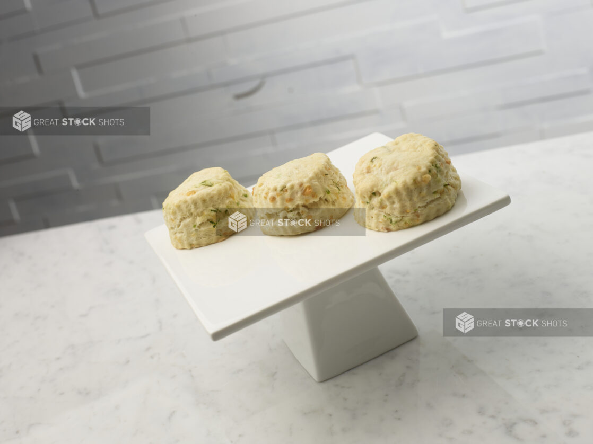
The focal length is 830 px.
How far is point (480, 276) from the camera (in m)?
0.65
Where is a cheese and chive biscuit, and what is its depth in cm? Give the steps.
Position in the image: (404, 184)
Edge pixels: (355, 207), (450, 161)
Size in the image = √((450 − 355)² + (207 − 161)²) = 106 px
Real size ≈ 7.0 cm
Distance = focal length × real size ÷ size in the image = 830 × 7.0 ÷ 106 = 54.8 cm
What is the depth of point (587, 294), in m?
0.60
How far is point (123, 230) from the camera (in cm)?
86.8
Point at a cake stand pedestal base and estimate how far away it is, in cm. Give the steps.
Position in the image: (346, 325)
Edge pixels: (289, 347), (401, 306)
Size in the image = √((401 − 289)² + (347 − 306)²) = 119 px
Real size ≈ 8.5 cm
Distance = focal length × real size ÷ size in the image = 830 × 8.5 ÷ 119 = 59.3 cm
